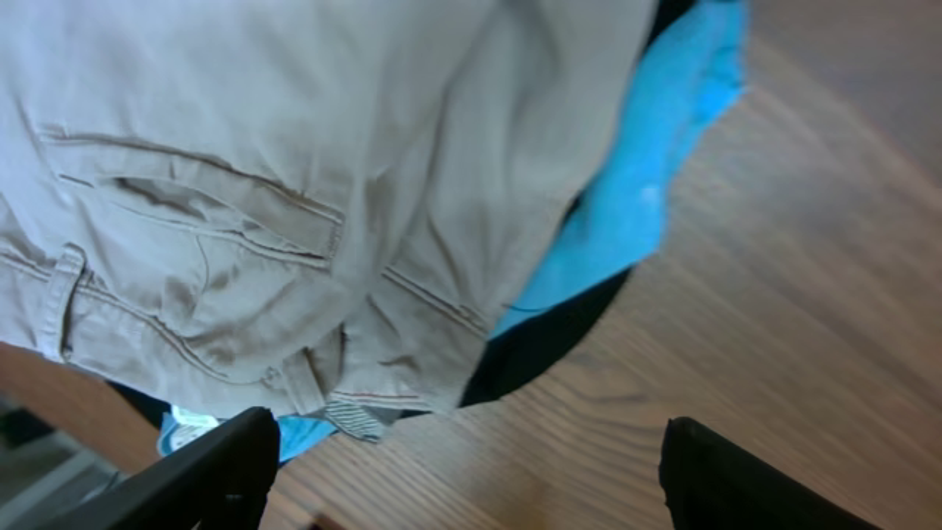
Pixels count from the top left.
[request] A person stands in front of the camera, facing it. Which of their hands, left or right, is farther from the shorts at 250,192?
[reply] left
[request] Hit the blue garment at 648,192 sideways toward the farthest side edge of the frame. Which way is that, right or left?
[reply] left
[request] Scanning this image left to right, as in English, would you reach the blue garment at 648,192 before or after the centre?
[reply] after
